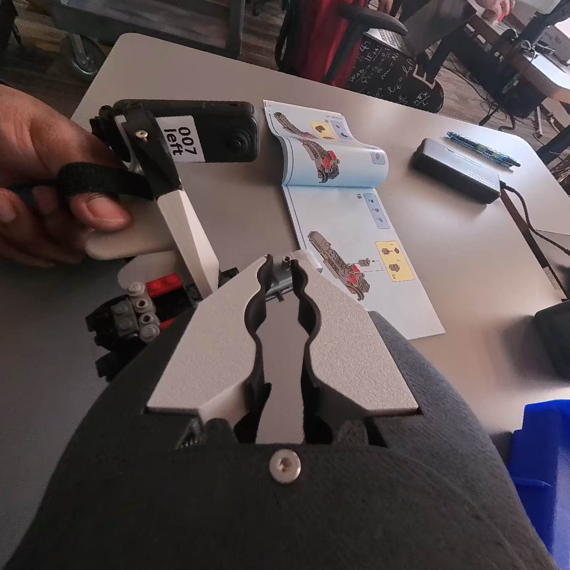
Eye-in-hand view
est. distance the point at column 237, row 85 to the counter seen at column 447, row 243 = 14 inches
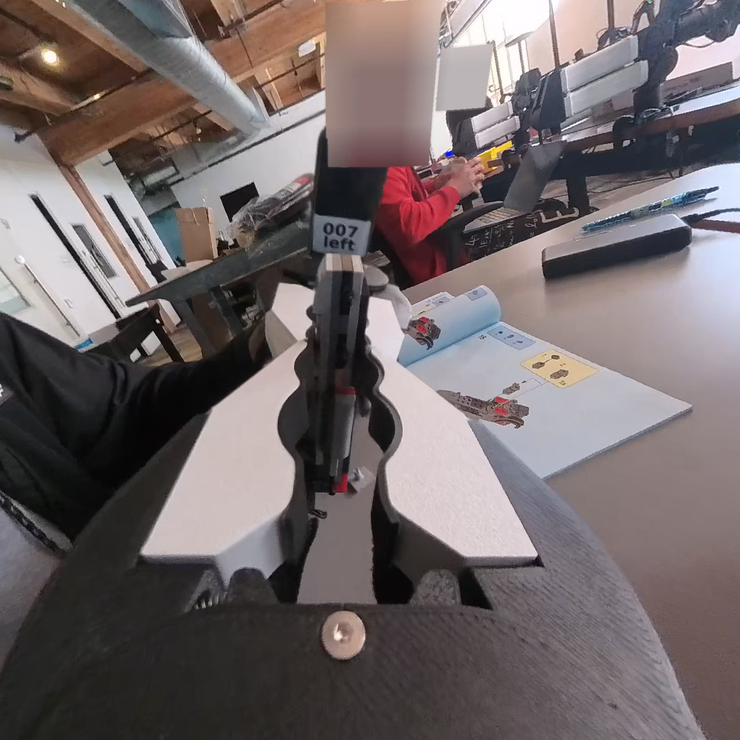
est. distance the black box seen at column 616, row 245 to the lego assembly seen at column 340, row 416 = 16 inches
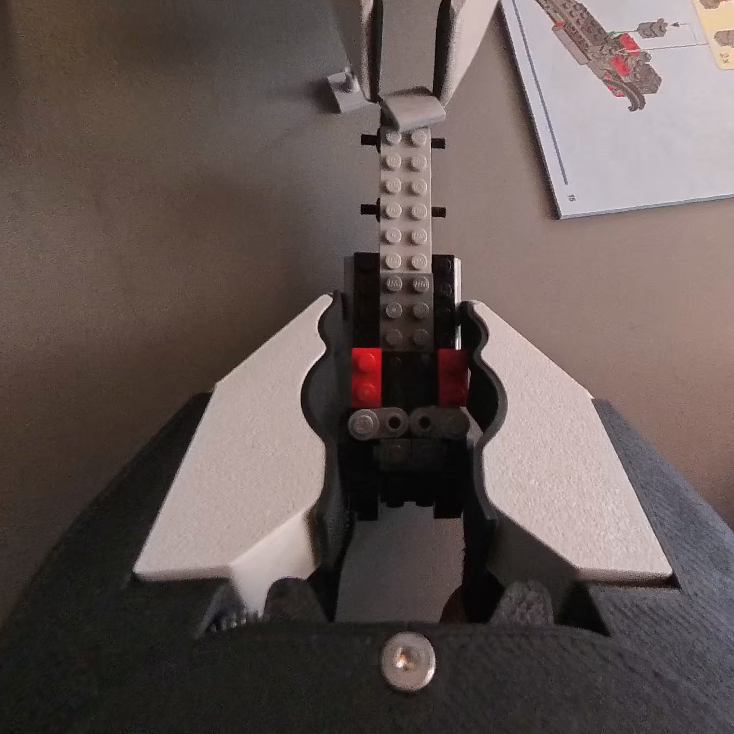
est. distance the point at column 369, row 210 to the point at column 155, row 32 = 5 inches
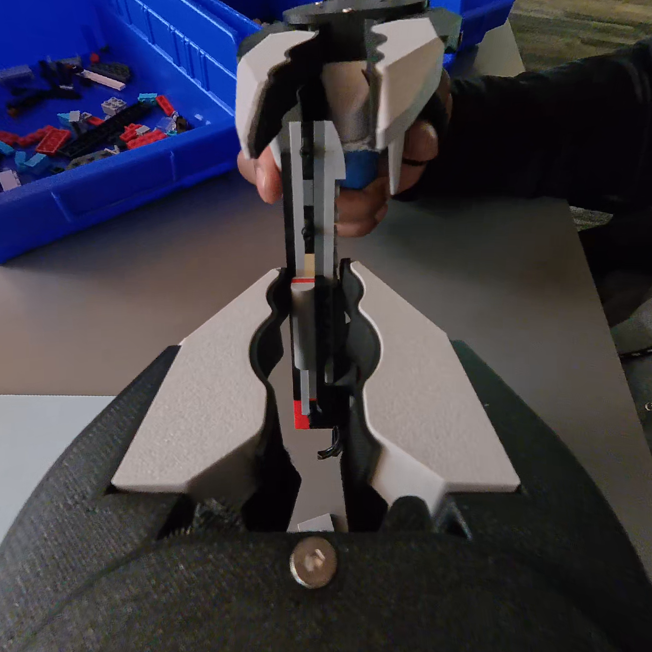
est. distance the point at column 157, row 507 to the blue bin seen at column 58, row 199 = 9 inches
